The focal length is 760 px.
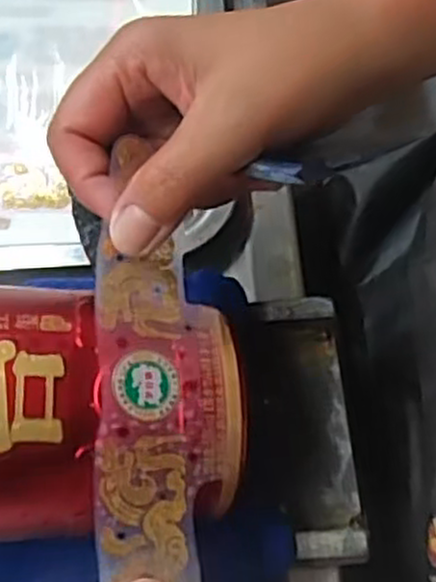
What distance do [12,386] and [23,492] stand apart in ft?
0.109

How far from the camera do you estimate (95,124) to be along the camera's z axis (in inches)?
10.08

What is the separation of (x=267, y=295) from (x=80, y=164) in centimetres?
14.5

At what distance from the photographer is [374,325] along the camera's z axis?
0.383m

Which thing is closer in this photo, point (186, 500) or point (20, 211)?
point (186, 500)

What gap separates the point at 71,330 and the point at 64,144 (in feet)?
0.211

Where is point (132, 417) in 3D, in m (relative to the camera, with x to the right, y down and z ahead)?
(-0.027, 0.039, 0.240)

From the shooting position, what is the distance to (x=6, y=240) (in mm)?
364

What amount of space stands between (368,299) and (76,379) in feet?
0.651

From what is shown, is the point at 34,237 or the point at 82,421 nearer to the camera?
the point at 82,421

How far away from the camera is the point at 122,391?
9.48 inches

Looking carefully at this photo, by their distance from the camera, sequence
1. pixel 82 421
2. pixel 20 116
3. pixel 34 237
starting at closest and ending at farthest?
pixel 82 421
pixel 34 237
pixel 20 116

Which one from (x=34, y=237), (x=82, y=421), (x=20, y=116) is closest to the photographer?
(x=82, y=421)

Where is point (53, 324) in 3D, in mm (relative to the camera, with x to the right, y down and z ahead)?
(-54, 11, 246)

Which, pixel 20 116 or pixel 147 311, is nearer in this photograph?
pixel 147 311

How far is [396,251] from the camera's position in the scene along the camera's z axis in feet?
1.332

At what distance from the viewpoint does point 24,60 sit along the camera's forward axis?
1.372 ft

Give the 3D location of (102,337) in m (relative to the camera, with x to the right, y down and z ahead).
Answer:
(-0.037, 0.015, 0.244)

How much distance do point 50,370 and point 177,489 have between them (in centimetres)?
5.4

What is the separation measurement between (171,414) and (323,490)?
106mm

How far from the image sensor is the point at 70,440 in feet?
0.764

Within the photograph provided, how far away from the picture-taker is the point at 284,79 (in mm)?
244

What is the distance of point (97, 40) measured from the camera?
42.9 centimetres
